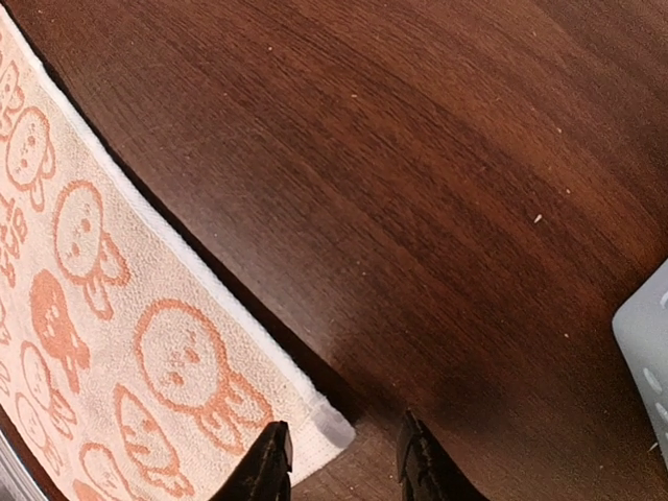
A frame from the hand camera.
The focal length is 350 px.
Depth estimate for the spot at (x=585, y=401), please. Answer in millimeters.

91 mm from the camera.

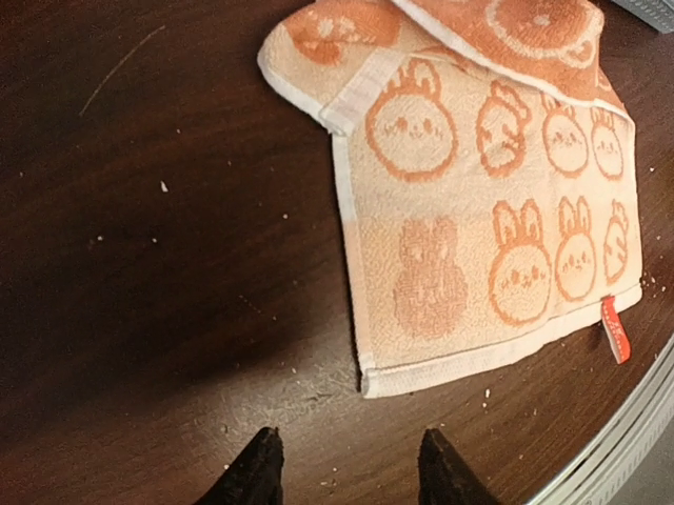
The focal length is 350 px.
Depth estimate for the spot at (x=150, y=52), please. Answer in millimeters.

121 mm from the camera.

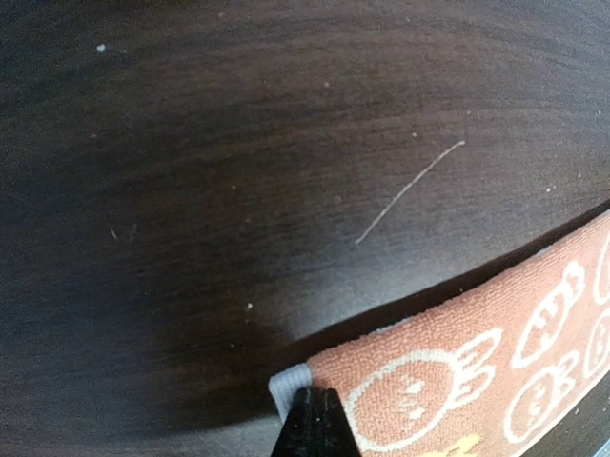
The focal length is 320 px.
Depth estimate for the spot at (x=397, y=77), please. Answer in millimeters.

94 mm from the camera.

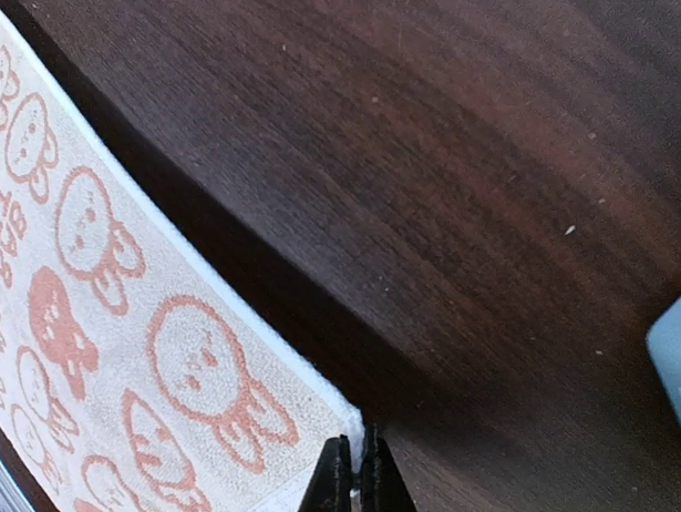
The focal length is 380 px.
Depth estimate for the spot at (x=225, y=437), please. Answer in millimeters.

123 mm from the camera.

